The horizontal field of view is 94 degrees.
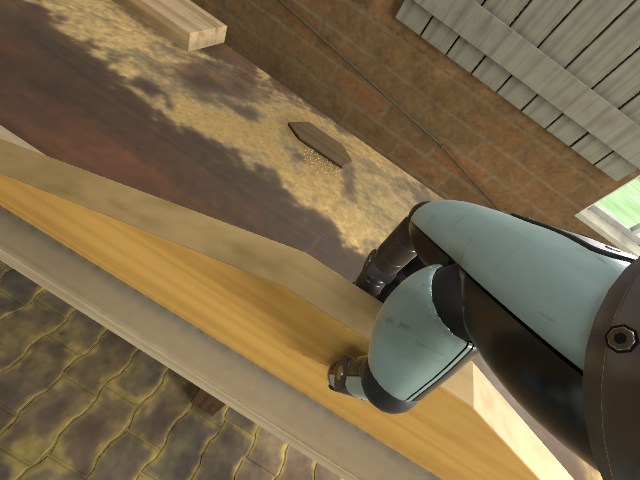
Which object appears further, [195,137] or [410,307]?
[195,137]

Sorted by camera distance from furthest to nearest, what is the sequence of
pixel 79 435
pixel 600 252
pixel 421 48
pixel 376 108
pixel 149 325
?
pixel 376 108
pixel 421 48
pixel 79 435
pixel 149 325
pixel 600 252

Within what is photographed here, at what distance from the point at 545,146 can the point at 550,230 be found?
1.206m

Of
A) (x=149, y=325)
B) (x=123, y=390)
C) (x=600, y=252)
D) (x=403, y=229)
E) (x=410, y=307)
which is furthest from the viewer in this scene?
(x=123, y=390)

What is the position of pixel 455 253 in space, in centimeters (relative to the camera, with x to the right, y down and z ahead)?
(3.9, 0.4, 8.7)

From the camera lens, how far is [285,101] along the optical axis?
1.675 feet

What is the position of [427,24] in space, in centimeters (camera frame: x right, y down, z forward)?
(33.4, -67.0, 92.9)

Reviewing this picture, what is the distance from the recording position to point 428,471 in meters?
0.230

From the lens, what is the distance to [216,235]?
15.8cm

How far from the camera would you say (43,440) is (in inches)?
27.88

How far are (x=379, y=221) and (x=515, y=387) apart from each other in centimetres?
37.6

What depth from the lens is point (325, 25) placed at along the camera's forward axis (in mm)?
1032

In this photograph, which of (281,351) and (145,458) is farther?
(145,458)

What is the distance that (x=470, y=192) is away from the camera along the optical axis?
1.195 metres

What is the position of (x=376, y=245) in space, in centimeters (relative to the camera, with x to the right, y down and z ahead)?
(7.5, 0.7, 39.5)

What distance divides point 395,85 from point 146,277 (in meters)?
1.114

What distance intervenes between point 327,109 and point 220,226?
3.831ft

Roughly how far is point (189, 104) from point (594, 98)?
3.597 ft

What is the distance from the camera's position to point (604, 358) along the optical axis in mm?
43

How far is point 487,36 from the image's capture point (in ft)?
2.846

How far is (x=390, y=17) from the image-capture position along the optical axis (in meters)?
0.953

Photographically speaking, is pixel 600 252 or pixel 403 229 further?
pixel 403 229

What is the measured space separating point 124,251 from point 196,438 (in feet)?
2.915
